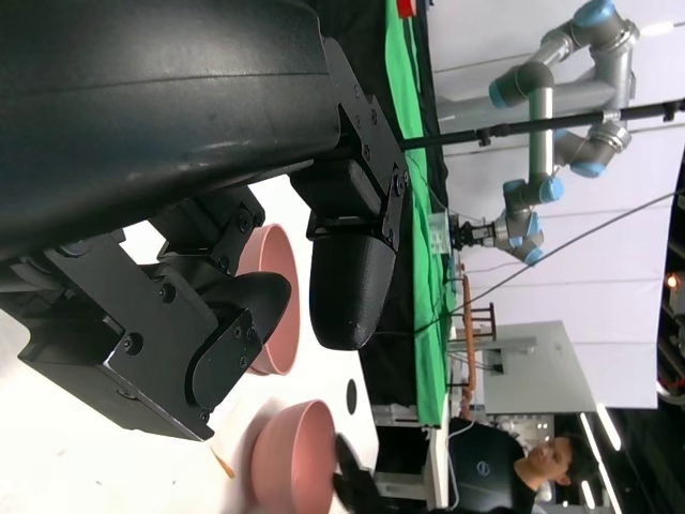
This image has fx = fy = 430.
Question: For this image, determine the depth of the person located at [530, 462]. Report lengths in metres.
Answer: 1.761 m

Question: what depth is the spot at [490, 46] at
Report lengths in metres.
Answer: 2.202 m

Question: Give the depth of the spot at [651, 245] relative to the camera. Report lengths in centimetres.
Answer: 218.8 cm

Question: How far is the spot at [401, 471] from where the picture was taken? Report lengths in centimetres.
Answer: 157.5 cm

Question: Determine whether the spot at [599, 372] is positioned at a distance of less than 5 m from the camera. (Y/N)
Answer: Y

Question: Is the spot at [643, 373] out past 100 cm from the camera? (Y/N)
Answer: Y

